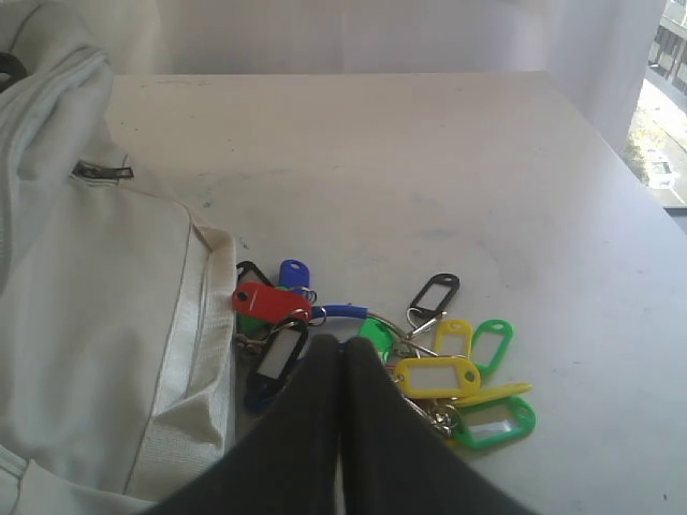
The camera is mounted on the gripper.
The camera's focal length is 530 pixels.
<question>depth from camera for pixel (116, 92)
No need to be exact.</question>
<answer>65 cm</answer>
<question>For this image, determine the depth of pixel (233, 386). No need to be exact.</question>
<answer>29 cm</answer>
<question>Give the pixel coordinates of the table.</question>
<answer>(376, 161)</answer>
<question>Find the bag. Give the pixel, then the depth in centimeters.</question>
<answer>(98, 323), 26 cm</answer>
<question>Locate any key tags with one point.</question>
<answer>(435, 376)</answer>
